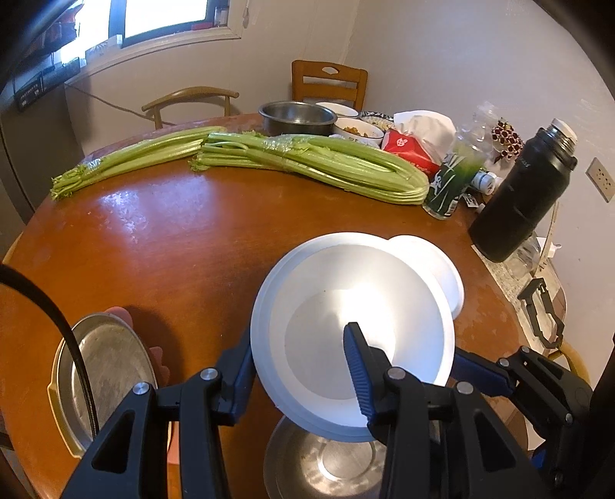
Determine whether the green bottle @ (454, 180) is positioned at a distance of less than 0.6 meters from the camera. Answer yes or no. Yes.
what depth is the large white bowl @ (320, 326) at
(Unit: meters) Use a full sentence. The depth of the large white bowl @ (320, 326) is 0.141 meters.
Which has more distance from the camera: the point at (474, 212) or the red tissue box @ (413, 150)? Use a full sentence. In terms of distance to the camera, between the red tissue box @ (413, 150) and the point at (474, 212) the larger belongs to the point at (474, 212).
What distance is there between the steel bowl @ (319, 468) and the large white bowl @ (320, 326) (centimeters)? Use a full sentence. The 3D distance between the steel bowl @ (319, 468) and the large white bowl @ (320, 326) comes to 13.9 centimeters.
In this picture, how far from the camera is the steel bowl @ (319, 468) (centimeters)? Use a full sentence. From the viewpoint of this photo, the steel bowl @ (319, 468) is 14.9 centimeters away.
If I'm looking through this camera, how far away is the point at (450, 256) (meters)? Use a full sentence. The point at (450, 256) appears at a camera distance of 0.324 meters.
